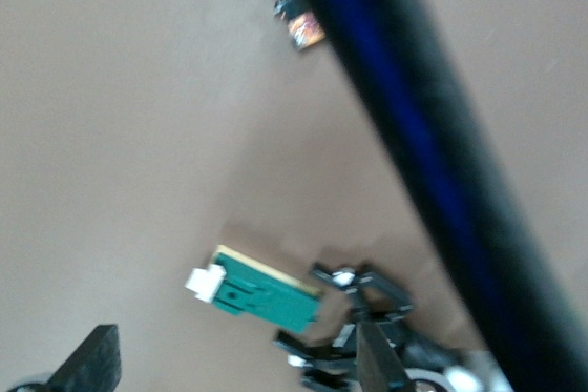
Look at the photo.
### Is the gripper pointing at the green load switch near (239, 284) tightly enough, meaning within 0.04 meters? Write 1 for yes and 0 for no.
0

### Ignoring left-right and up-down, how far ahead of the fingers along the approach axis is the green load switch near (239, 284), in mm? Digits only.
223

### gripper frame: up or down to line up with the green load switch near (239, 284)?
down

